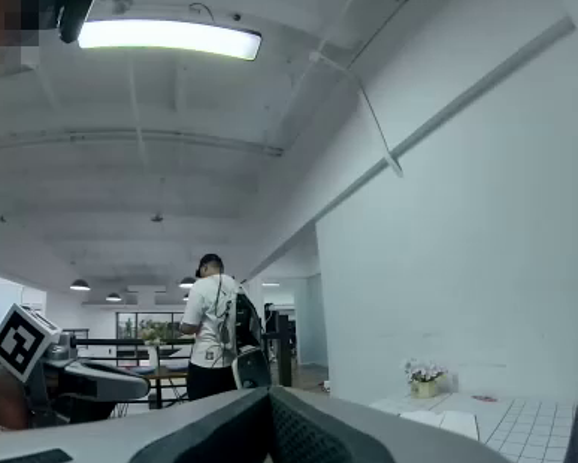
shallower of the flowers located at x=424, y=374 and the point at x=414, y=188: flowers located at x=424, y=374
the flowers located at x=424, y=374 ↔ the point at x=414, y=188 distance (meters): 1.02
front-most of the point at x=84, y=214, the point at x=381, y=332: point at x=381, y=332
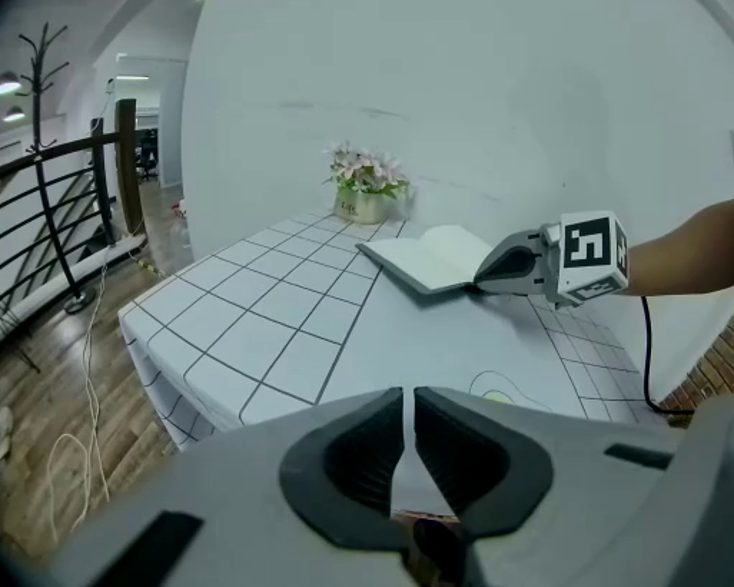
shallower of the point at x=421, y=410 and the book located at x=424, y=259: point at x=421, y=410
the book located at x=424, y=259 ↔ the point at x=382, y=351 distance (meters): 0.20
front-most of the point at x=445, y=205, the point at x=355, y=315: point at x=355, y=315
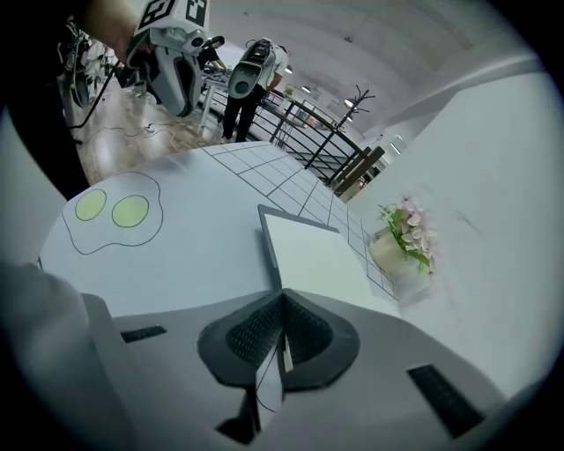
shallower of the point at x=204, y=129 and the book located at x=313, y=255: book located at x=313, y=255
the book located at x=313, y=255 ↔ the point at x=172, y=207 distance (meters): 0.18
front-most of the point at x=165, y=261, the point at x=294, y=188: point at x=165, y=261
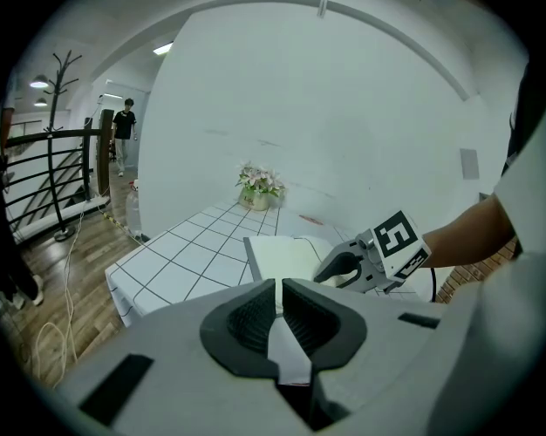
shallower of the book located at x=287, y=255 and the point at x=367, y=113: book located at x=287, y=255
the point at x=358, y=153 ↔ the book located at x=287, y=255 distance (meters): 0.61
front-most of the point at x=358, y=153, the point at x=332, y=294: point at x=332, y=294
